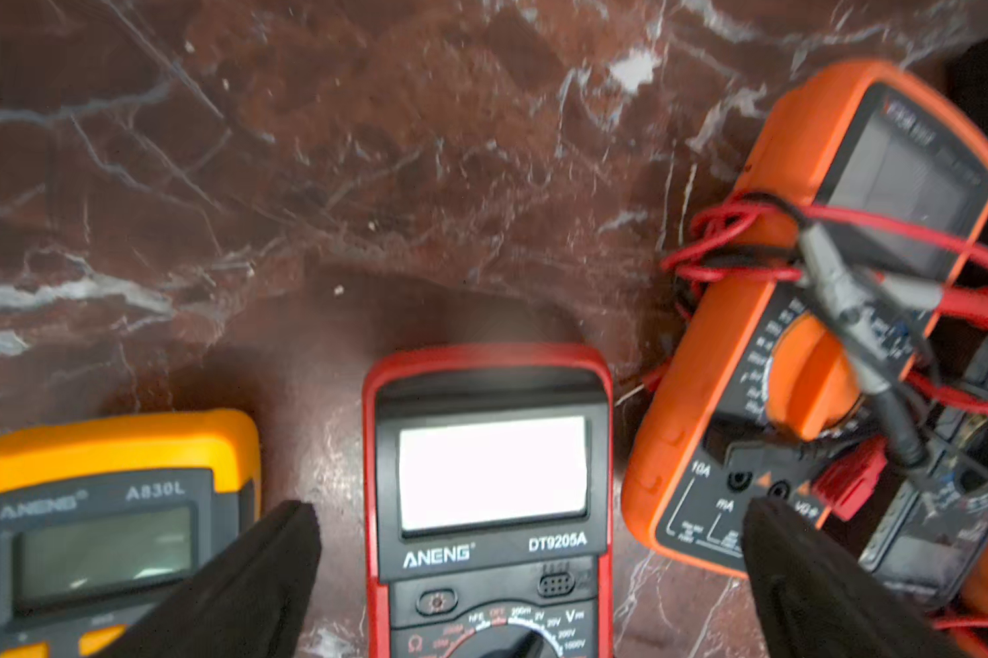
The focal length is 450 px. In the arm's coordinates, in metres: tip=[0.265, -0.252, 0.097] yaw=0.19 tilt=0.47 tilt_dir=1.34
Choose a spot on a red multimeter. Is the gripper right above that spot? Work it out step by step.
Red multimeter: at (486, 419)
Spot straight below the gripper: (496, 426)
Error right in the picture ≈ -0.004 m
Error up in the picture ≈ 0.002 m
Picture right, in the arm's axes = (cos(yaw), sin(yaw)) = (cos(0.19), sin(0.19)) = (0.982, 0.189)
Picture up, in the arm's axes = (-sin(yaw), cos(yaw)) = (-0.189, 0.982)
Move = error right * picture right + error up * picture up = -0.004 * (0.982, 0.189) + 0.002 * (-0.189, 0.982) = (-0.004, 0.001) m
Target = tip + move = (0.265, -0.252) + (-0.004, 0.001) = (0.261, -0.251) m
Length of the move = sqrt((-0.004)^2 + 0.001^2) = 0.004 m
Lined up (within 0.02 m)? 0.004 < 0.02, so yes
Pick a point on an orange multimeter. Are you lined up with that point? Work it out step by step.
Orange multimeter: at (865, 141)
Spot straight below the gripper: (496, 426)
Error right in the picture ≈ 0.114 m
Error up in the picture ≈ 0.086 m
Picture right, in the arm's axes = (cos(yaw), sin(yaw)) = (cos(0.19), sin(0.19)) = (0.982, 0.189)
Picture up, in the arm's axes = (-sin(yaw), cos(yaw)) = (-0.189, 0.982)
Move = error right * picture right + error up * picture up = 0.114 * (0.982, 0.189) + 0.086 * (-0.189, 0.982) = (0.096, 0.106) m
Target = tip + move = (0.265, -0.252) + (0.096, 0.106) = (0.361, -0.146) m
Length of the move = sqrt(0.096^2 + 0.106^2) = 0.143 m
Lined up (within 0.02 m)? 0.143 >= 0.02, so no
